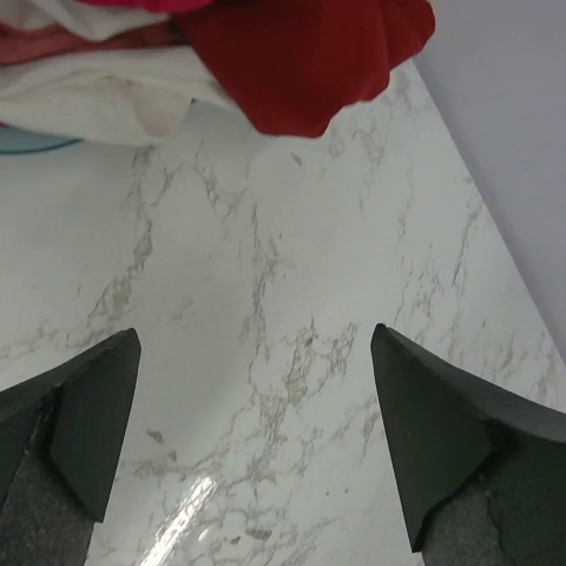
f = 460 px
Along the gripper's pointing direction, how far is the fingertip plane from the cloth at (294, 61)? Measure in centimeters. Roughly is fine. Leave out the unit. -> 12
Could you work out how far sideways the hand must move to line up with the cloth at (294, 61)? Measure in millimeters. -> 18 right
